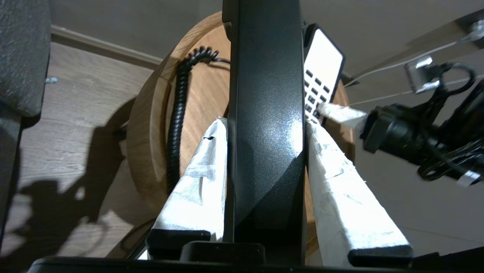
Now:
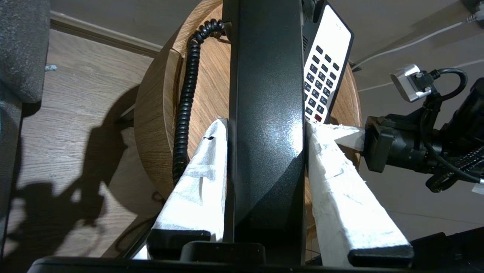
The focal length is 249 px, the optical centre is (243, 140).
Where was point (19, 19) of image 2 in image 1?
[15, 44]
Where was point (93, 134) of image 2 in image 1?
[91, 144]
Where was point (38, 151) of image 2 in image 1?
[36, 162]
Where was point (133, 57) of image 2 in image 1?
[133, 69]
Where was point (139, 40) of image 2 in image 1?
[138, 53]
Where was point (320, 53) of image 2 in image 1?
[310, 77]
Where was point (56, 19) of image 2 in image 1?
[57, 33]
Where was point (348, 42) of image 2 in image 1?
[339, 64]
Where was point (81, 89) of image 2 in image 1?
[80, 101]
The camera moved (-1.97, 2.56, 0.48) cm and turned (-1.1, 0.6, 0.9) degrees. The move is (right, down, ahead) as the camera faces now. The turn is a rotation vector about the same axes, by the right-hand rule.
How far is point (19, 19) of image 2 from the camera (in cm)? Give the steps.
In image 1: (15, 44)
Lens distortion: small
Corrected for the turn = (15, 44) rotated by (1.1, -0.6, -0.9) degrees = (7, 41)
Disparity in y = 41 - 19 = 22 px
Pixels from centre = 41 - 140 = -99 px
Depth = (focal length * move down - pixels from centre * move ahead) / disparity = (249 * 2.56 - (-99) * 0.48) / 22 = (637.44 - (-47.52)) / 22 = 684.96 / 22 = 31.1 cm
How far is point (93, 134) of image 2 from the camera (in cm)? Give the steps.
In image 1: (91, 144)
Lens distortion: small
Corrected for the turn = (91, 144) rotated by (1.1, -0.6, -0.9) degrees = (87, 142)
Disparity in y = 142 - 134 = 8 px, too small to triangulate
Depth by eye: about 71.8 cm
